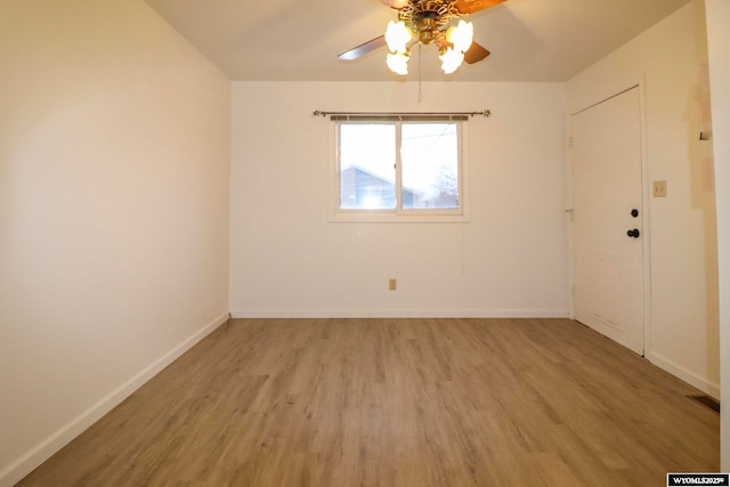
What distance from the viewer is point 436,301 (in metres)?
3.21

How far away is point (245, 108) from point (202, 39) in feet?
2.58

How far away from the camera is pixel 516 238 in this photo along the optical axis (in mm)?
3186

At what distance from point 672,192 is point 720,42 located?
154 cm

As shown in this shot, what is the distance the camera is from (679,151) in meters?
2.01

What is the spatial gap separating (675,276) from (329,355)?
2.40 metres

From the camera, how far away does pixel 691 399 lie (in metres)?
1.73

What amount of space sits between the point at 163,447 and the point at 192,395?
0.44m

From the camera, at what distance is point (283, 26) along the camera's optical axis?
2.23 m

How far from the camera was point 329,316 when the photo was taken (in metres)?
3.20

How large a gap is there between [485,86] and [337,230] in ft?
6.88

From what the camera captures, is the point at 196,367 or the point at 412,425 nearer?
the point at 412,425

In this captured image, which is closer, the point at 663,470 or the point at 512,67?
the point at 663,470

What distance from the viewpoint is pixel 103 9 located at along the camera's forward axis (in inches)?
64.8

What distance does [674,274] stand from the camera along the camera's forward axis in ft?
6.73

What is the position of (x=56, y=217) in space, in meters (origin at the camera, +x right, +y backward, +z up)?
(-1.37, -1.38, 0.12)

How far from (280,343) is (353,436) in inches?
49.9

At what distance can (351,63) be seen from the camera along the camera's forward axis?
9.13 ft

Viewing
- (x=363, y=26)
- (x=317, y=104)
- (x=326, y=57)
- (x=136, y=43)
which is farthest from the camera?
(x=317, y=104)

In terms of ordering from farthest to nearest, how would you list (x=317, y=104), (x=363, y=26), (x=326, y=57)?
1. (x=317, y=104)
2. (x=326, y=57)
3. (x=363, y=26)

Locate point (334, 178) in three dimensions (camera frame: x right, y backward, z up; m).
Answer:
(-0.31, -3.20, 0.67)

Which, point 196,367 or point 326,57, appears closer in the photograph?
point 196,367

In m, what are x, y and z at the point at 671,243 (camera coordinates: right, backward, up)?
(2.02, -2.06, 0.00)
